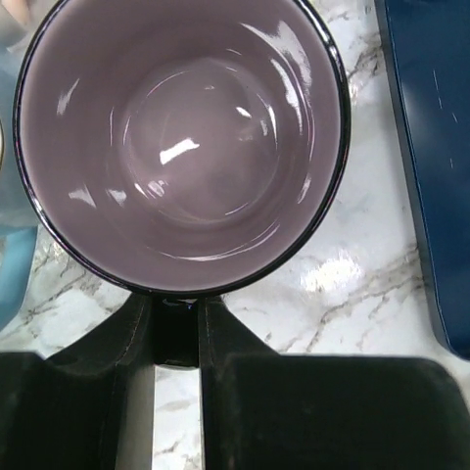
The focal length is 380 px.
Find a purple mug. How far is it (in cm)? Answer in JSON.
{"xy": [179, 147], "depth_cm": 14.2}
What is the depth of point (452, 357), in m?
0.222
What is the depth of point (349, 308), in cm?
22.1
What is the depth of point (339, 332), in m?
0.223
